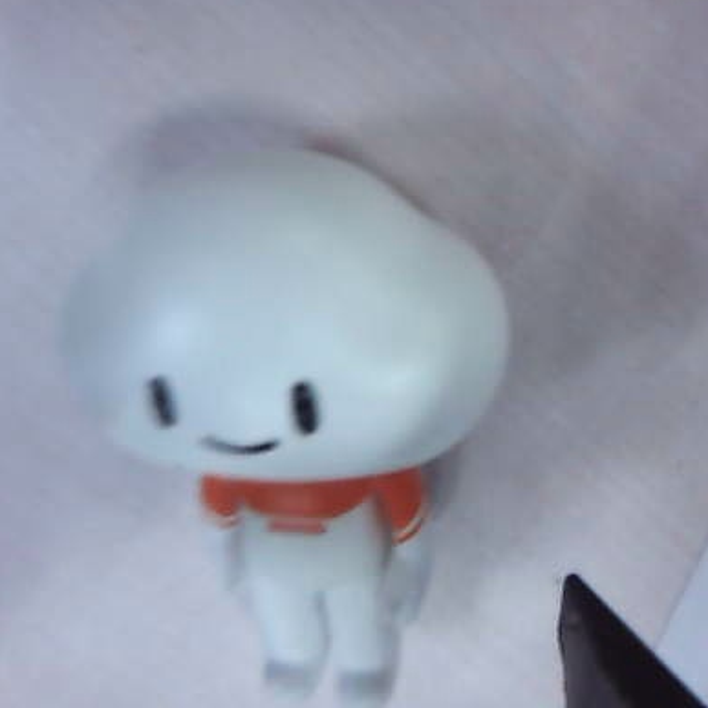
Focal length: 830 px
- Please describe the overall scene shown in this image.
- A pale figurine with a large, cloud-shaped head, a smiling face and an orange-red top lies on a light, pinkish-grey surface. A dark, pointed object, probably a gripper finger, enters the view at the lower right. The image is somewhat blurred, and soft shadows surround the figurine.
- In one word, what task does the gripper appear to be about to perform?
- Grasping
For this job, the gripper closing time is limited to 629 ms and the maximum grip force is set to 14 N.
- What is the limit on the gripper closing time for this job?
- 629 ms
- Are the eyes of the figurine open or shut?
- They are open.
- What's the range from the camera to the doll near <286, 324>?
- 3.7 inches
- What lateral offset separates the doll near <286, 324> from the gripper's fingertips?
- right: 0.1 inches
